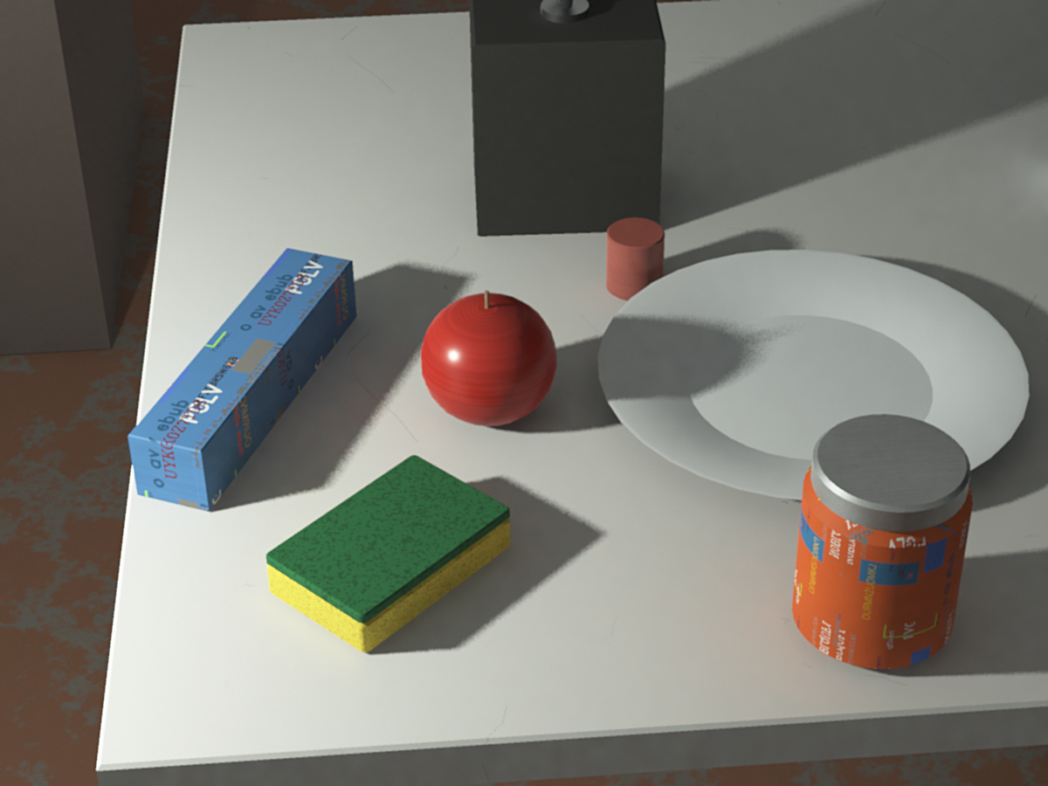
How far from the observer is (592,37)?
3.937 feet

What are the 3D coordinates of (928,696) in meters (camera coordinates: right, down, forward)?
(0.189, 0.142, 0.947)

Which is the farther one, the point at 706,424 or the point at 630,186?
the point at 630,186

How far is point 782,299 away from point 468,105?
1.049 ft

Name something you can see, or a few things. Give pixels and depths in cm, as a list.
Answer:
- cylinder (633,256): 119.3 cm
- plate (803,362): 115.4 cm

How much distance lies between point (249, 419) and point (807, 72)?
0.56 meters

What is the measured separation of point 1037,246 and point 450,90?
0.43 meters

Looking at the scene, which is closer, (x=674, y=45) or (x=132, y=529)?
(x=132, y=529)

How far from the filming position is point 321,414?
3.696 feet

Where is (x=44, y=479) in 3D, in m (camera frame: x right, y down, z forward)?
(-0.540, 0.098, 2.281)

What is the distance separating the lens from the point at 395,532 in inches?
39.57

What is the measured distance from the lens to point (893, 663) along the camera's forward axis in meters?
0.95

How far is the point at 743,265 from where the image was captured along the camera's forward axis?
3.985 ft

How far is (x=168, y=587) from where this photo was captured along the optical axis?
101.3cm

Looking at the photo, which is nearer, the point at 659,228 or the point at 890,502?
the point at 890,502

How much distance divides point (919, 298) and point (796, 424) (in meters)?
0.14

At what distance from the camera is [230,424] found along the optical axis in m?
1.06

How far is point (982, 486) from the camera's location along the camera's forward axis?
107.0 cm
